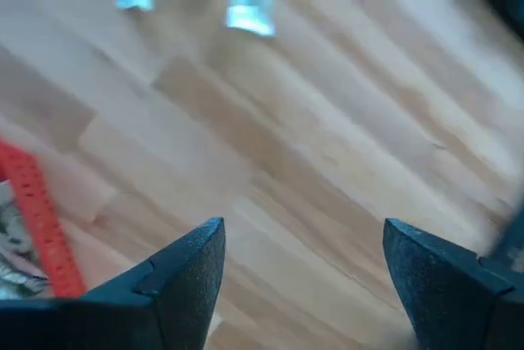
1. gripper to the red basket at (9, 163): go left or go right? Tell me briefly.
Left, that's it.
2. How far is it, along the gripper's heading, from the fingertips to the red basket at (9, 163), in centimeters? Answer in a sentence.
It's 9.6 cm.
